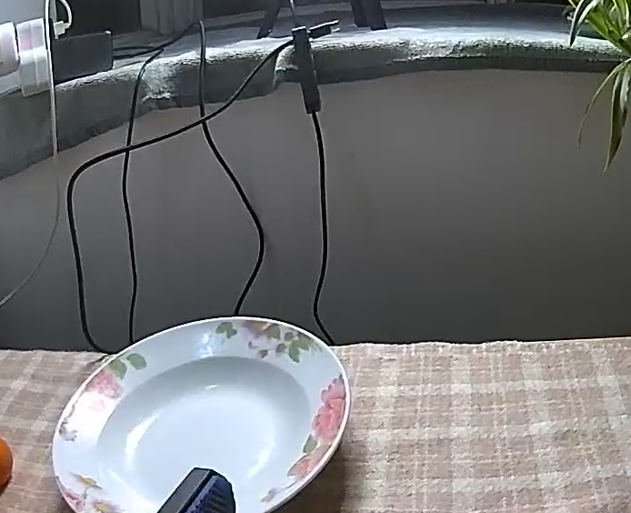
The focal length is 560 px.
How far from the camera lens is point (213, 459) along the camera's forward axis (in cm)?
29.7

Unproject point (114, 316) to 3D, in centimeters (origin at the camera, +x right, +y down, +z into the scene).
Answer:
(-22.5, 6.0, 58.9)

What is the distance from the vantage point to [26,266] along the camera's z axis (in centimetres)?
58.7

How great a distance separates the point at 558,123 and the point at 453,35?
0.11 metres

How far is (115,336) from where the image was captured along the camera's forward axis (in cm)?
60.2

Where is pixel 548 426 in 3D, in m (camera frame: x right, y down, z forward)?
(0.130, 0.096, 0.286)

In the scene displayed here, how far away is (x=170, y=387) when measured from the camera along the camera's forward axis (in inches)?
13.77

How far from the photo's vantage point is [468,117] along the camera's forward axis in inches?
16.91

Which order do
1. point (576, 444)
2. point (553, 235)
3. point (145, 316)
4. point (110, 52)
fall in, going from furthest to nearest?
1. point (145, 316)
2. point (110, 52)
3. point (553, 235)
4. point (576, 444)

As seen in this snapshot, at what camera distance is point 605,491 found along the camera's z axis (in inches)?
9.29

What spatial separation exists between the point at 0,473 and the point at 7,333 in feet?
1.31

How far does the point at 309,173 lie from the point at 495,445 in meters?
0.28

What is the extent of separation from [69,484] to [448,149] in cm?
36.6

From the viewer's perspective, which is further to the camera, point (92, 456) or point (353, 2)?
point (353, 2)

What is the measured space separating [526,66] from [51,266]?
515mm

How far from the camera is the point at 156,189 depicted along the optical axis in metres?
0.51

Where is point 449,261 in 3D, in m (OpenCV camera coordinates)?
(0.119, 0.004, 0.488)

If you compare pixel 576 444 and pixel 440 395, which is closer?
pixel 576 444

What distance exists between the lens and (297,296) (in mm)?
534

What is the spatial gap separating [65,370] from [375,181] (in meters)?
0.30

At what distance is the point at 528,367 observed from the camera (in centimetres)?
33.4

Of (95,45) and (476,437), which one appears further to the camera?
(95,45)

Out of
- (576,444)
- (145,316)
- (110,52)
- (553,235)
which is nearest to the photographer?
(576,444)
